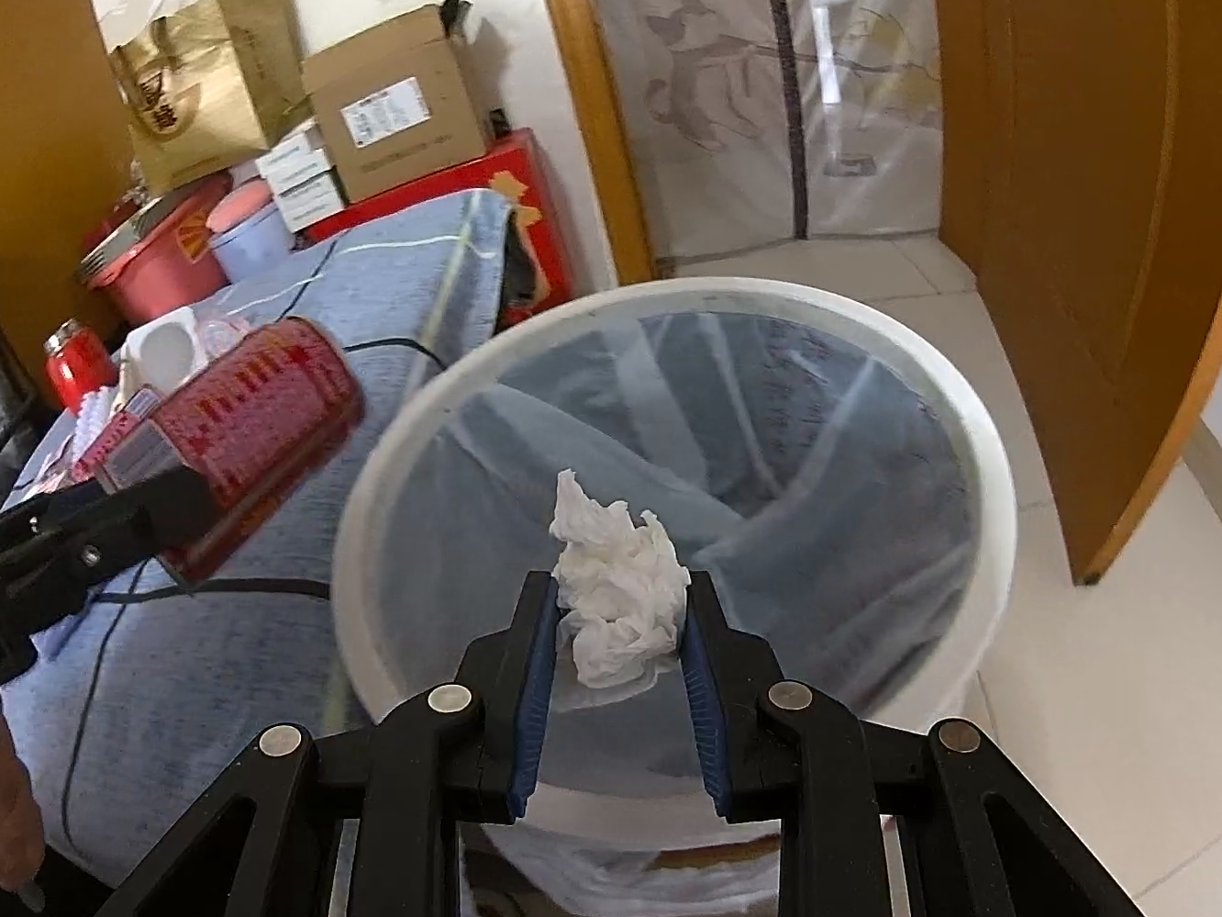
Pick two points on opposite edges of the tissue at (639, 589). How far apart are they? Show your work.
True span ≈ 2.5 cm
Opposite edges: (558, 590), (685, 589)
Span in pixels = sqrt((685 - 558)^2 + (590 - 589)^2) = 127 px
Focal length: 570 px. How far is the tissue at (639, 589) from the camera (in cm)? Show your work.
Depth = focal length * true span / span in pixels = 570 * 2.5 / 127 = 11.2 cm
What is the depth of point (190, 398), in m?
0.126
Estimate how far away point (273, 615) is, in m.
0.178
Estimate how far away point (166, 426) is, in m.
0.119
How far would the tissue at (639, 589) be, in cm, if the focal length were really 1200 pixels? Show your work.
Depth = focal length * true span / span in pixels = 1200 * 2.5 / 127 = 23.6 cm
